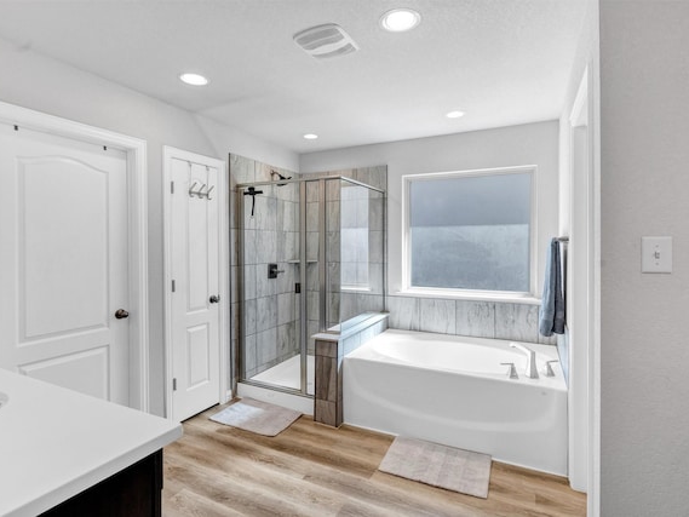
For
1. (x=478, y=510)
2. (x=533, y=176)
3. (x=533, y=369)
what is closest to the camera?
(x=478, y=510)

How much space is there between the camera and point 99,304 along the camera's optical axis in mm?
2372

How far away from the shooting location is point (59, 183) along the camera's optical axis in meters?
2.15

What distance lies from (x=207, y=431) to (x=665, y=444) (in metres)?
2.58

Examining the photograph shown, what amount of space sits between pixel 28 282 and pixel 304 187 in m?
1.94

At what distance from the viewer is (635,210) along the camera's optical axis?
4.45 ft

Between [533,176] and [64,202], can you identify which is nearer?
[64,202]

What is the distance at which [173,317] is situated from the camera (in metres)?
2.79

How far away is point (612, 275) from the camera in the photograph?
138cm

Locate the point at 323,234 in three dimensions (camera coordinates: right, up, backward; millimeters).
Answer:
(-165, 192, -3123)

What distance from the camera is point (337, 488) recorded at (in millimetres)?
2166

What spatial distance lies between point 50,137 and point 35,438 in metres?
1.88

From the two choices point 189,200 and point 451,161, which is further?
point 451,161

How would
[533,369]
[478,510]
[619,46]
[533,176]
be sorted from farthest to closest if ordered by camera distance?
[533,176] → [533,369] → [478,510] → [619,46]

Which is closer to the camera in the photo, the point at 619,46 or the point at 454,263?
the point at 619,46

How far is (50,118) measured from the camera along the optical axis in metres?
2.04

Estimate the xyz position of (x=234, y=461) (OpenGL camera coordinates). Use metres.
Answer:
(-0.68, -1.25, -2.41)

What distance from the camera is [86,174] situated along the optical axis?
7.50 ft

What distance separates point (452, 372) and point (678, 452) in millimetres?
1343

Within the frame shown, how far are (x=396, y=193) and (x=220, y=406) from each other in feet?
8.10

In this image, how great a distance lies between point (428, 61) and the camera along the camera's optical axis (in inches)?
85.9

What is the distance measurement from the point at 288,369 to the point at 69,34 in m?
2.68

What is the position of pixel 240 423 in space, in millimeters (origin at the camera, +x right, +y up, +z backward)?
(-777, -1227, -2918)
